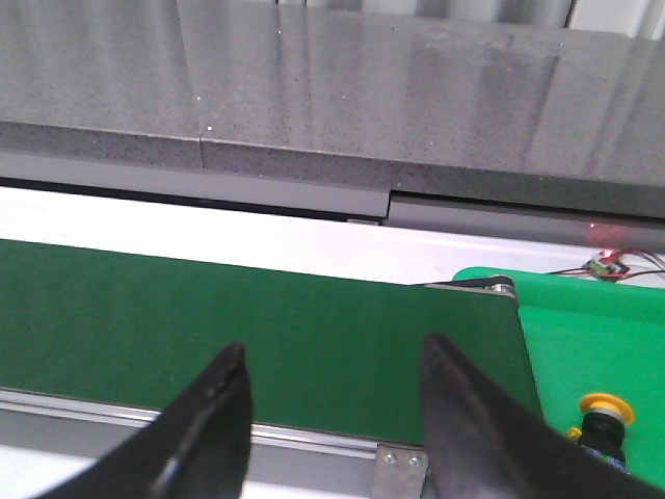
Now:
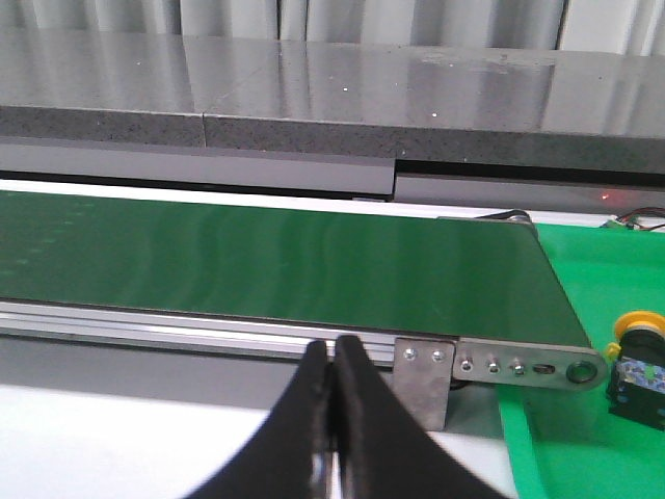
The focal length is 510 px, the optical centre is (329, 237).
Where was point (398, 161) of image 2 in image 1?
[393, 191]
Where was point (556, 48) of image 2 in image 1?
[566, 24]
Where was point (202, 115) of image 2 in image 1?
[198, 140]
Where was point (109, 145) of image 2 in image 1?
[106, 160]
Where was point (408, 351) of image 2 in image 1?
[389, 456]
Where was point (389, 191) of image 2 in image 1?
[383, 214]
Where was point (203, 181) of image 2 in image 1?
[200, 197]
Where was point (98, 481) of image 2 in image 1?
out of view
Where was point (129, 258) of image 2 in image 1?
[134, 339]
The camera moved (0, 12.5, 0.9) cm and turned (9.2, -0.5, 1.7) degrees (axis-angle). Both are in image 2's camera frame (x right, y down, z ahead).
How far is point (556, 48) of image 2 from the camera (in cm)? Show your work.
Match in image 1: (566, 24)
Lens distortion: small
With the camera's turn undone = (566, 24) rotated by (-9.2, 0.5, -1.7) degrees = (554, 108)
Disparity in y = 108 - 48 = 60 px
Pixels from centre = 108 - 237 = -129 px
Depth = (focal length × move down - pixels from centre × move ahead) / disparity = (510 × 12.5 - (-129) × 0.9) / 60 = (6375 - (-116.1)) / 60 = 6491.1 / 60 = 108.2 cm
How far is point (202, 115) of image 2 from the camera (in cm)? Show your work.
Match in image 1: (198, 140)
Lens distortion: small
With the camera's turn undone = (198, 140) rotated by (-9.2, 0.5, -1.7) degrees = (203, 227)
Disparity in y = 227 - 115 = 112 px
Pixels from centre = 227 - 237 = -10 px
Depth = (focal length × move down - pixels from centre × move ahead) / disparity = (510 × 12.5 - (-10) × 0.9) / 112 = (6375 - (-9)) / 112 = 6384 / 112 = 57.0 cm
